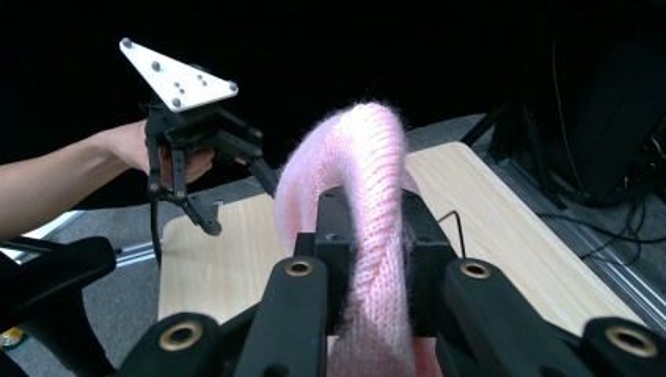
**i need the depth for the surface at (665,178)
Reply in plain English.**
From the lens, the surface at (665,178) is about 1328 millimeters away.

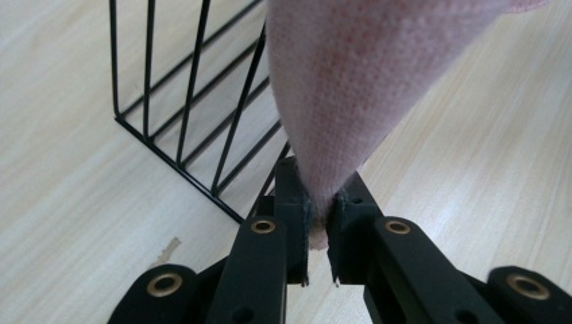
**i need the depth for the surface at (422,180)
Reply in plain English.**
From the lens, the surface at (422,180) is about 226 millimeters away.

